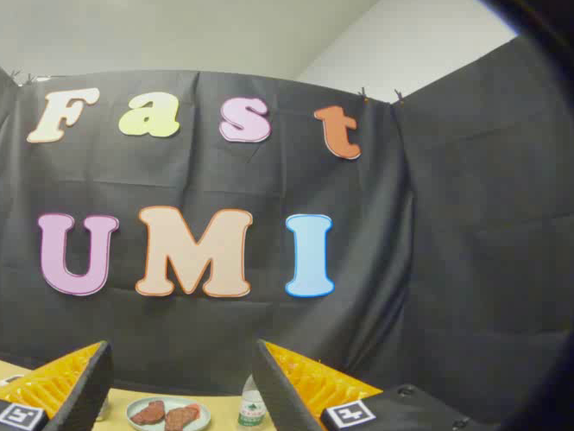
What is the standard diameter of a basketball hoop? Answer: A standard basketball hoop has an inside diameter of 18 inches, or approximately 46 centimetres.
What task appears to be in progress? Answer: Apparently tabletop food handling or serving
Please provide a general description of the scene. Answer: A black cloth backdrop bears large, colourful cut-out letters arranged in two rows. Below it, a light-coloured table holds a plate of reddish-brown pieces of what appears to be food and a bottle with a green and white label. Two gripper fingers with yellow-orange ribbed pads and black-and-white square markers extend into the lower part of the view.
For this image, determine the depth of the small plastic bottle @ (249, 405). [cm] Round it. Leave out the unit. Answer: 46
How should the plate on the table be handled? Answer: Keep it level and grip the rim gently.
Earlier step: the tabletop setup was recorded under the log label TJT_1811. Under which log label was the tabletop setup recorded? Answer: TJT_1811
